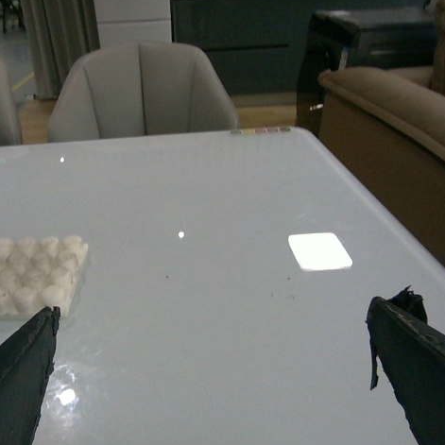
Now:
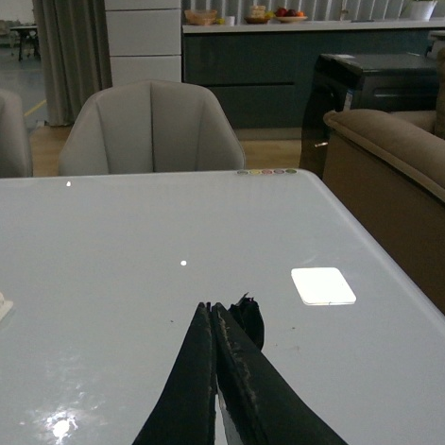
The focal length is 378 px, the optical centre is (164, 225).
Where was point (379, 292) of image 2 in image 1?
[375, 241]
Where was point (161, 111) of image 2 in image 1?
[151, 73]
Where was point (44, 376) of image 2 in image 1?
hidden
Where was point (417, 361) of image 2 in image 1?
hidden
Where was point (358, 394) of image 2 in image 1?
[354, 337]
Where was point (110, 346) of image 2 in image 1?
[106, 302]
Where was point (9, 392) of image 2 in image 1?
hidden
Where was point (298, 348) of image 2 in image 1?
[294, 296]
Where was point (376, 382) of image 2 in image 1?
hidden
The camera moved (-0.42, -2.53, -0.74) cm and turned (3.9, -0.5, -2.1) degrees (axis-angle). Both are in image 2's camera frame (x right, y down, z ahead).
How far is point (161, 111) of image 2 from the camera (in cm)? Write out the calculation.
Same point in image 1: (151, 73)
Lens distortion: small
Corrected for the turn = (151, 73) rotated by (-3.9, 0.5, 2.1) degrees = (160, 102)
Disparity in y = 102 − 111 = -9 px, too small to triangulate
Estimated depth ≈ 98.4 cm
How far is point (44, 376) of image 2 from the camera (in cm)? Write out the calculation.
Same point in image 1: hidden, so can't triangulate
Estimated depth ≈ 40.6 cm
